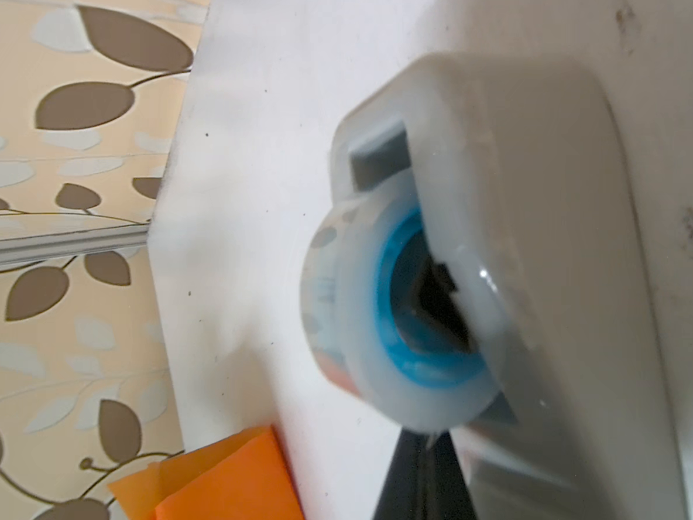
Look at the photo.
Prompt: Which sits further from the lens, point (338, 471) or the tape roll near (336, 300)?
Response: point (338, 471)

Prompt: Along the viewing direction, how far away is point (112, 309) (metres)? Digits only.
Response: 0.861

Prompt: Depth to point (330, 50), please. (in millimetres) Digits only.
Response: 183

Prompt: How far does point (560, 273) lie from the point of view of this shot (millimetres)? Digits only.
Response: 68

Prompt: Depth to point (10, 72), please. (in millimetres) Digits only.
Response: 414

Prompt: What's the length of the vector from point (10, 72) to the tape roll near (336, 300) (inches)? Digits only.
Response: 19.1

